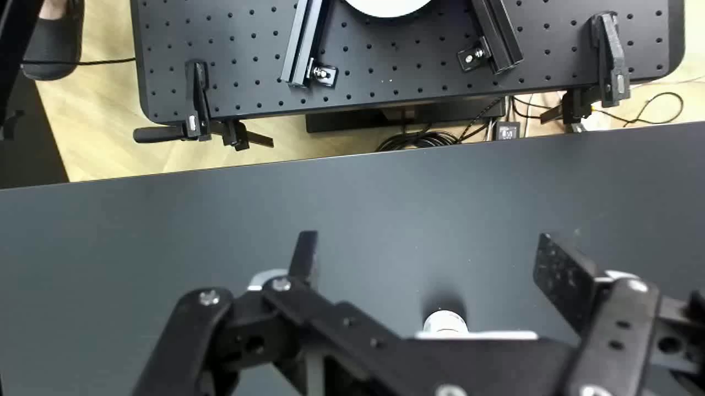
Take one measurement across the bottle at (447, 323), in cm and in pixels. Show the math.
Physical size ≈ 5.1 cm
Edge pixels: (424, 322), (466, 325)
Apparent size = √((466 − 424)² + (325 − 322)²) = 42 px
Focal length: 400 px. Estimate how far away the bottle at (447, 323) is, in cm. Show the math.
Distance from the camera = focal length × physical size ÷ apparent size = 400 × 5.1 ÷ 42 = 48.6 cm
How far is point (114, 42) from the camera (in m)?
1.320
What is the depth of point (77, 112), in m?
1.418
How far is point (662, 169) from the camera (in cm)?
47.5
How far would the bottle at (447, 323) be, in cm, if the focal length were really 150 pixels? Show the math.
Distance from the camera = focal length × physical size ÷ apparent size = 150 × 5.1 ÷ 42 = 18.2 cm
